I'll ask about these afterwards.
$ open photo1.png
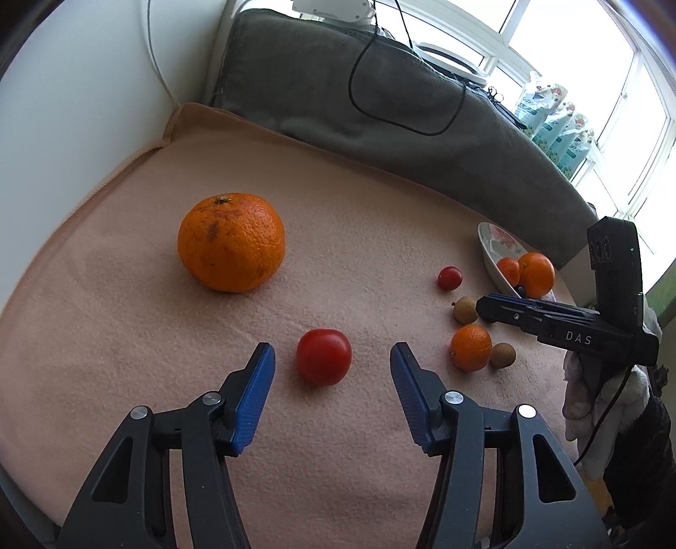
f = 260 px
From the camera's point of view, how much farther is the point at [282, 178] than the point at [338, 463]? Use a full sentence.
The additional distance from the camera to the point at [282, 178], beyond the point at [338, 463], is 0.160 m.
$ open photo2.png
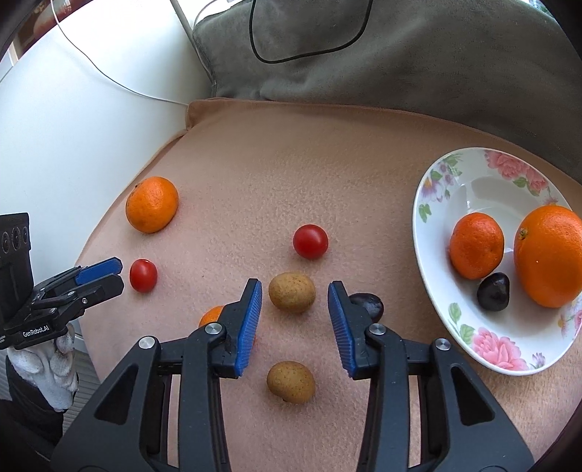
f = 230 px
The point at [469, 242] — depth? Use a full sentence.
The range from the camera to the point at [469, 242] is 0.099 m.
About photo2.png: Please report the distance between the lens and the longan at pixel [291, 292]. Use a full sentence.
Judging by eye, the longan at pixel [291, 292] is 0.130 m from the camera.
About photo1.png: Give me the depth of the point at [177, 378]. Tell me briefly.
The point at [177, 378] sits 0.113 m from the camera.
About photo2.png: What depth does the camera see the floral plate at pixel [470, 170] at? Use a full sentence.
The camera's distance to the floral plate at pixel [470, 170] comes out to 0.135 m.
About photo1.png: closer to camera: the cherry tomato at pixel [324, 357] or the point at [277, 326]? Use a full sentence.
Depth-wise, of the cherry tomato at pixel [324, 357] and the point at [277, 326], the nearer is the cherry tomato at pixel [324, 357].
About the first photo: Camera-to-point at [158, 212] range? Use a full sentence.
The estimated depth of the point at [158, 212] from the camera is 0.180 m.
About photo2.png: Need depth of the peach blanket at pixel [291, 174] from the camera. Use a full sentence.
Measured from the camera, the peach blanket at pixel [291, 174] is 0.220 m away.
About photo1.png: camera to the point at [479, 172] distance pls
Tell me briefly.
The depth at the point at [479, 172] is 0.333 m.
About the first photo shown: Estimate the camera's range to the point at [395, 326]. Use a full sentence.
The camera is separated from the point at [395, 326] by 0.192 m.
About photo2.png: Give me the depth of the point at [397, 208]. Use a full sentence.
The estimated depth of the point at [397, 208] from the camera is 0.164 m.
